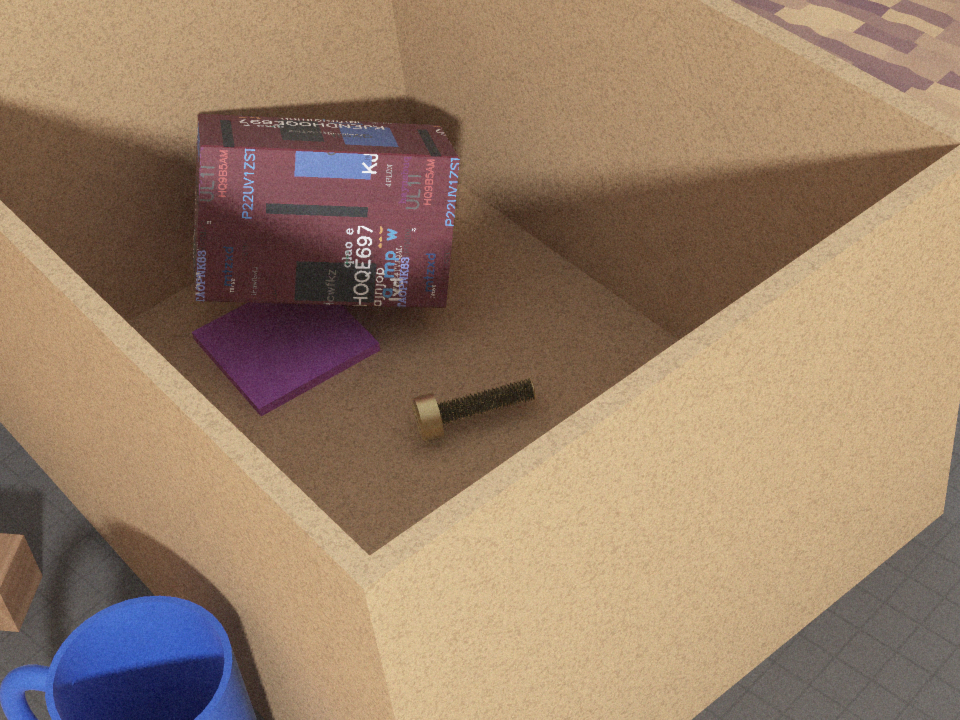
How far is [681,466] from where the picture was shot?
2.029ft

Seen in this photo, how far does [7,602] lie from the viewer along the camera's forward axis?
2.605 ft

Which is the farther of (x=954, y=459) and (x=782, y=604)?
(x=954, y=459)

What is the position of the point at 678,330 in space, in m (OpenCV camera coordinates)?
(0.103, -0.015, 0.890)

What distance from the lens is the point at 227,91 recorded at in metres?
0.91

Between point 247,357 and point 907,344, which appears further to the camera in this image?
point 247,357

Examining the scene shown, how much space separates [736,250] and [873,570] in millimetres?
161

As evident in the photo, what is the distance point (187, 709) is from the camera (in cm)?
73.3

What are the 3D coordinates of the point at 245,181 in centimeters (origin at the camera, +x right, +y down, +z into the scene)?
(-11.6, -8.8, 85.2)

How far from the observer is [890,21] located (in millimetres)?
2155

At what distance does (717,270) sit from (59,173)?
0.33m

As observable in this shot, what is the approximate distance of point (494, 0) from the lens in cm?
86.3

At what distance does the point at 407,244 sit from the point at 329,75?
129mm

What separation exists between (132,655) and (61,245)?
0.27m

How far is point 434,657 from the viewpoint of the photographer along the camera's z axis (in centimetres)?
57.7

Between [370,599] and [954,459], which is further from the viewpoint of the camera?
[954,459]

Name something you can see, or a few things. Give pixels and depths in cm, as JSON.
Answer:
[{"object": "tile", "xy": [283, 348], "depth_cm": 91.1}]

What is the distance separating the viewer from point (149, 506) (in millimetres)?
718
